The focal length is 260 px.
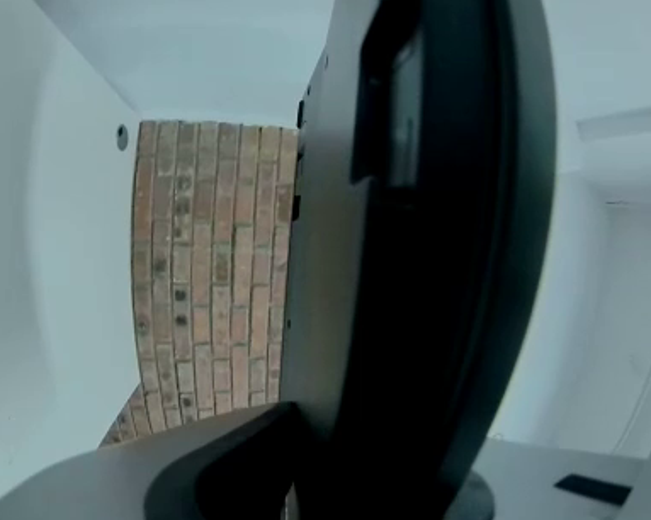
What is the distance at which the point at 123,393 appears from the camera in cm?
65.2

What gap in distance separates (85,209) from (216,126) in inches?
20.70

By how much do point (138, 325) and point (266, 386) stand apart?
550mm

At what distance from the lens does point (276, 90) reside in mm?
689

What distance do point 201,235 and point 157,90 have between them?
480 millimetres

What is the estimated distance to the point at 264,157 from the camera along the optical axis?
35.58 inches

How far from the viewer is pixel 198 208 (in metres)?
0.842

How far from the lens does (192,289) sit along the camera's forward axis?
2.803 ft

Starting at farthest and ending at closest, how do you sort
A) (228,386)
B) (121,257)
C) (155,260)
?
1. (228,386)
2. (155,260)
3. (121,257)

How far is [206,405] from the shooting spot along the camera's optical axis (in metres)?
0.895

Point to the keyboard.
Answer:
(427, 191)

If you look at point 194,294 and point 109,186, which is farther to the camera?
point 194,294

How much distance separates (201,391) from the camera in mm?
885

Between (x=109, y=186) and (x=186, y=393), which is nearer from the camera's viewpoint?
(x=109, y=186)

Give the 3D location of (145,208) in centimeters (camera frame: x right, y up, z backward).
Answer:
(-61.3, 18.8, -78.0)

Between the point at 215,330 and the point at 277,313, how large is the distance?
24.5 centimetres

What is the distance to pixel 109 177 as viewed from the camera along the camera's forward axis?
1.952 feet

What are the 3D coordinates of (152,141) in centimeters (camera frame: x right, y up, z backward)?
(-59.5, 42.2, -76.8)
